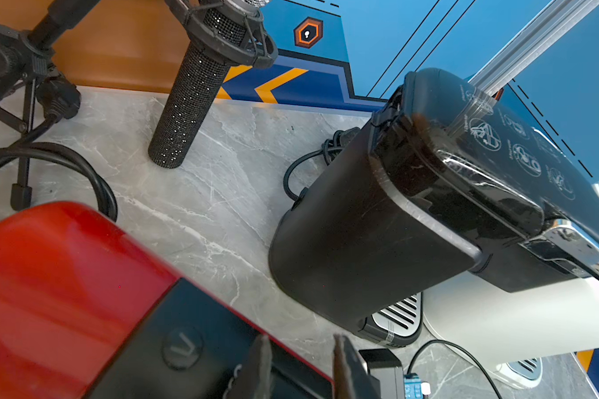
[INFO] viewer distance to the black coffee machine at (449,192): 0.182 m
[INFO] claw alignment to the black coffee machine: right 0.089 m, up 0.001 m
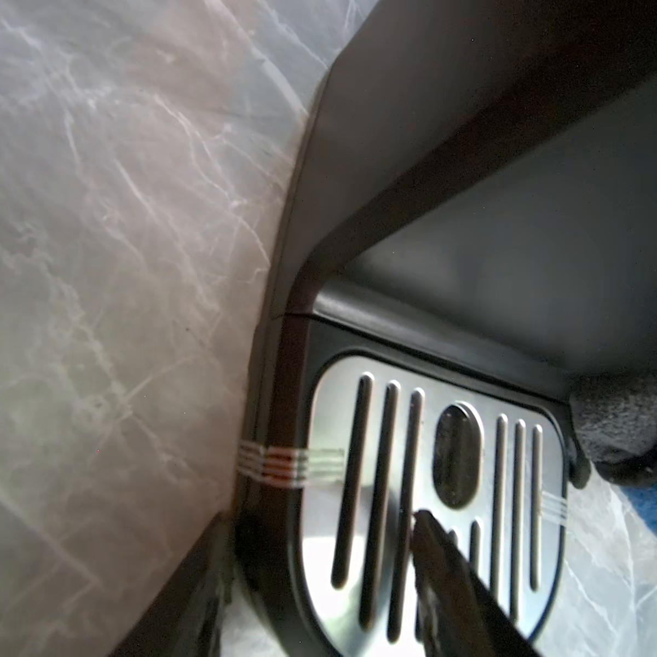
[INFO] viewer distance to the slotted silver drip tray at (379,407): 0.106 m
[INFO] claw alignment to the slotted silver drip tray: right 0.015 m, up 0.020 m
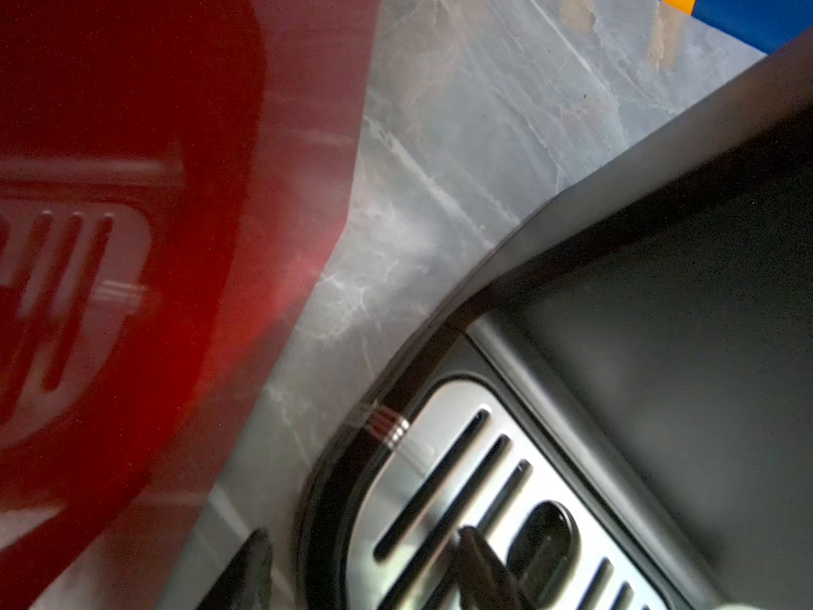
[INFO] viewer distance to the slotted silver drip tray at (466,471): 0.109 m
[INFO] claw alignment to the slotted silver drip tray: right 0.029 m, up 0.005 m
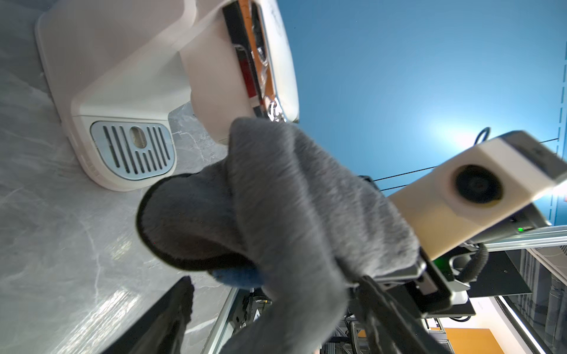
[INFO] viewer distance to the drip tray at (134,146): 0.253 m
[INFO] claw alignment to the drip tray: left 0.182 m, up 0.003 m
